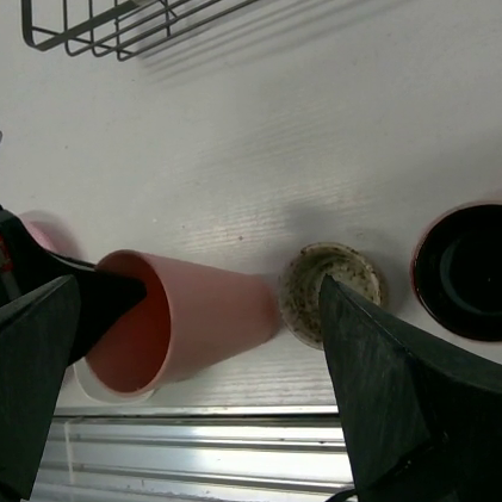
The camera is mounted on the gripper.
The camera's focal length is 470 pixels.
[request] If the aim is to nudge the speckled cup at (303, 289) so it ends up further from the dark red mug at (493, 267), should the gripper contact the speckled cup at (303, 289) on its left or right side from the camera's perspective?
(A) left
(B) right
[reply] B
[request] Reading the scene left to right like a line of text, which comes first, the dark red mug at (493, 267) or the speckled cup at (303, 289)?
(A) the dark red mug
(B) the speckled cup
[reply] B
